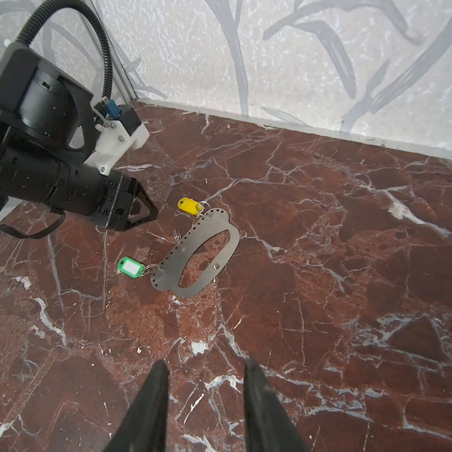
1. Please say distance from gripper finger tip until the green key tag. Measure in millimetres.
The distance from the fingertips to the green key tag is 322 millimeters.
